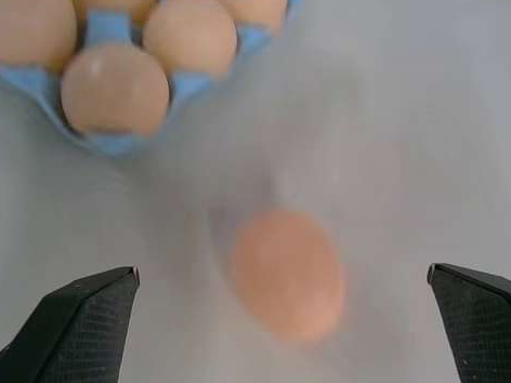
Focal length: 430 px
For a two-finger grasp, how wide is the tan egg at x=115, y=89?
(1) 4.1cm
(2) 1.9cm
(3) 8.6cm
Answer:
1
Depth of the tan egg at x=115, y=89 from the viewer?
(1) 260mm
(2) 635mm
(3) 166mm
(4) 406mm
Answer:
3
